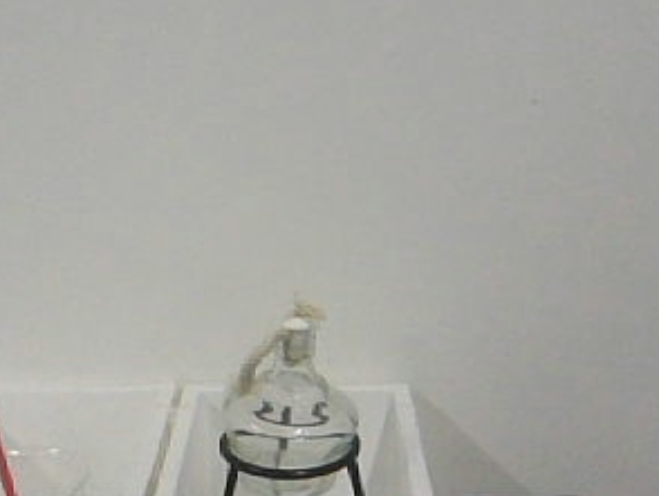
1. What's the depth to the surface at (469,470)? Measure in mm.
I'd say 770 millimeters.
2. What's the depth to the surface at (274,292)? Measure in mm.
I'd say 729 millimeters.
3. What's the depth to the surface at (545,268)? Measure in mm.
I'd say 729 millimeters.
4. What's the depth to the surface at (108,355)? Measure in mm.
I'd say 738 millimeters.
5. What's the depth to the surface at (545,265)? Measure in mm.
I'd say 728 millimeters.
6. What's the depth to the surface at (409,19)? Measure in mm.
I'd say 683 millimeters.
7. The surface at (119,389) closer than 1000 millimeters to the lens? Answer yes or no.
yes
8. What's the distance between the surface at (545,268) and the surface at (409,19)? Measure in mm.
~185 millimeters
